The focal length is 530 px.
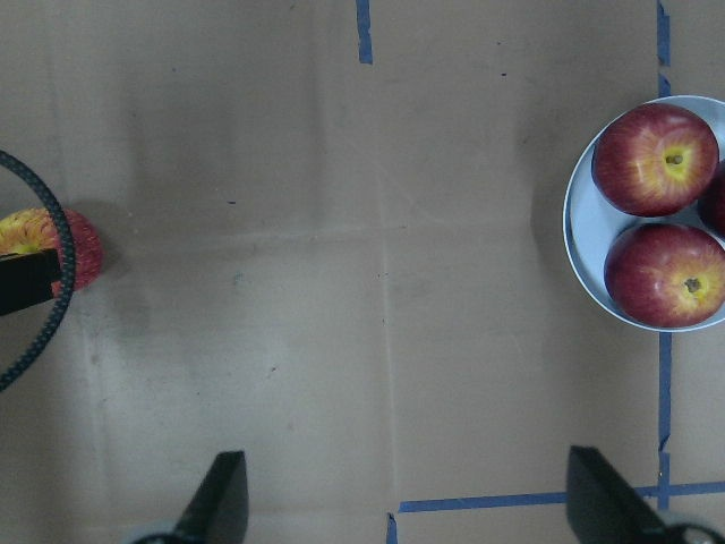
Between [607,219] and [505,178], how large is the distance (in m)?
0.09

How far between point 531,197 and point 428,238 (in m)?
0.09

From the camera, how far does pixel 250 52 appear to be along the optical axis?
0.41 m

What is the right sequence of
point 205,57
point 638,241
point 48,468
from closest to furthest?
point 638,241
point 205,57
point 48,468

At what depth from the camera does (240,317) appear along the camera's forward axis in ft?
1.41

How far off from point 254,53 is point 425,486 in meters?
0.38

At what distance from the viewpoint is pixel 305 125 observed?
0.42m

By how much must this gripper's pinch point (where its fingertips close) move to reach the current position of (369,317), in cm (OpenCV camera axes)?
(-0.7, -2.2, 27.1)

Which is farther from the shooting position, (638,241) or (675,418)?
(675,418)

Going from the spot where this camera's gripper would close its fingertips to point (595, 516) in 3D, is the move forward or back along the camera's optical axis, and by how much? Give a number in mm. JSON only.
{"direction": "back", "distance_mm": 34}

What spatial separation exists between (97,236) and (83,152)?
6.9 centimetres

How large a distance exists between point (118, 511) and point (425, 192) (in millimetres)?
372

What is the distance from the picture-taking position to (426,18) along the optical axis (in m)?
0.41

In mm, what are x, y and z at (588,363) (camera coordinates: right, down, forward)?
(186, 74, 436)

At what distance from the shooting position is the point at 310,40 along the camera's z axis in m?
0.41

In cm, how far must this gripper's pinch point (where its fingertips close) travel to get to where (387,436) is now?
29.2

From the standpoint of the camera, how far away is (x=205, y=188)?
1.378 ft

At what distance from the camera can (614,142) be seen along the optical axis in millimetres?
365

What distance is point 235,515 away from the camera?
0.14m

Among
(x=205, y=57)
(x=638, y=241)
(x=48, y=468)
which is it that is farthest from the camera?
(x=48, y=468)

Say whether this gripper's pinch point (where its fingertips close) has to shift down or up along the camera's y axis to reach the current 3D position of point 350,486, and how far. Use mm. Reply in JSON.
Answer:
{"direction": "down", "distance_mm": 123}

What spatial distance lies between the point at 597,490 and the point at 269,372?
0.34 meters

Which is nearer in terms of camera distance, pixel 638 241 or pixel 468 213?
pixel 638 241

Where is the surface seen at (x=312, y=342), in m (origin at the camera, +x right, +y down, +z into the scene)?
(-0.043, 0.057, 0.433)

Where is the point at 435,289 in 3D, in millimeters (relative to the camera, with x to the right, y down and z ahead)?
(58, 13, 429)

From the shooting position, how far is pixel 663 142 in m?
0.35
